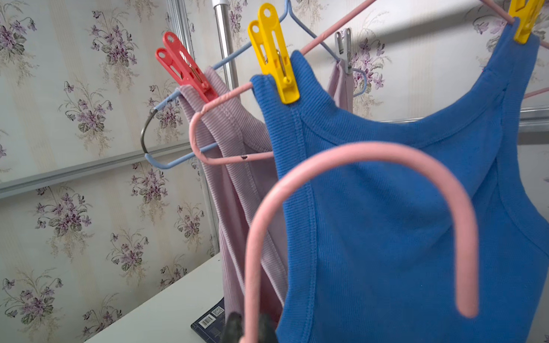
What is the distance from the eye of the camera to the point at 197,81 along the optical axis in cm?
20.0

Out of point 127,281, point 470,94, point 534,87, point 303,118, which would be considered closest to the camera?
point 303,118

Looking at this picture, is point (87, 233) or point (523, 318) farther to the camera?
point (87, 233)

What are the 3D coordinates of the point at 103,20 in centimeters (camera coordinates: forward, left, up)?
(64.5, 45.8, 37.5)

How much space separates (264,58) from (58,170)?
0.627 metres

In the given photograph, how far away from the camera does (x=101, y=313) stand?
0.654 meters

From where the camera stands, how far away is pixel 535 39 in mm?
274

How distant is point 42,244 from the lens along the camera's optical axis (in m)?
0.551

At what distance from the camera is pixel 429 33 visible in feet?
1.628

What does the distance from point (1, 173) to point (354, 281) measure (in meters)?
0.729

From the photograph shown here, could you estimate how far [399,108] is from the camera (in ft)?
1.799

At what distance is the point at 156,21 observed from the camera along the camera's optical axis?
757mm

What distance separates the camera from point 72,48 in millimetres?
592

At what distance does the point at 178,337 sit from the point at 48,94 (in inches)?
24.54

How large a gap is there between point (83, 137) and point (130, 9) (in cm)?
36.9

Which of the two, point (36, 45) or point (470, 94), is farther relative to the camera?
point (36, 45)

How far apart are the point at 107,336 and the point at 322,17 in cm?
88.0

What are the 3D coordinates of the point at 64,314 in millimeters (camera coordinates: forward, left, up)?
(586, 550, -348)

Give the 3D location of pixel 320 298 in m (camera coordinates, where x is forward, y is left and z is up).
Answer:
(0.203, -0.036, -0.096)

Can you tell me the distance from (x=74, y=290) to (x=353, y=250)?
0.748m

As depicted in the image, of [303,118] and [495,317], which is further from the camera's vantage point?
[495,317]

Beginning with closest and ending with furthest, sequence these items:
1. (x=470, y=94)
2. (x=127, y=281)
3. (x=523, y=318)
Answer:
(x=470, y=94) < (x=523, y=318) < (x=127, y=281)

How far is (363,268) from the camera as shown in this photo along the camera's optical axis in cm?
23.5
